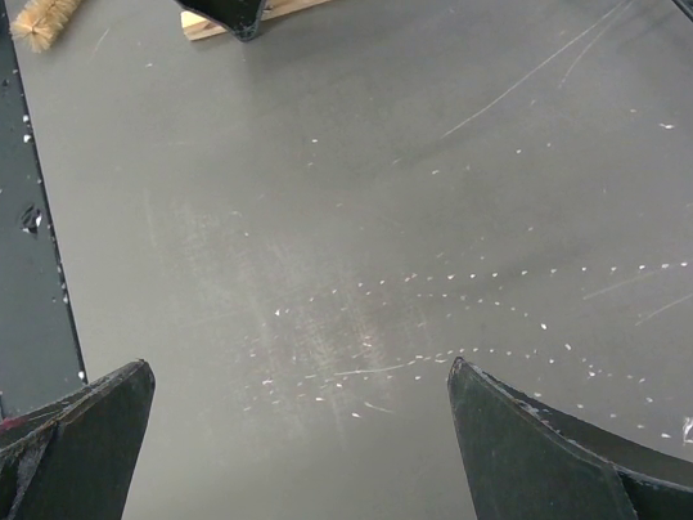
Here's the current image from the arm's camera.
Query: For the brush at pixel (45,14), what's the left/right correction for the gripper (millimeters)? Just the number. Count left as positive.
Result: 192
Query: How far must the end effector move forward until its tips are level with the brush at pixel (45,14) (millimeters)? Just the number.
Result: 322
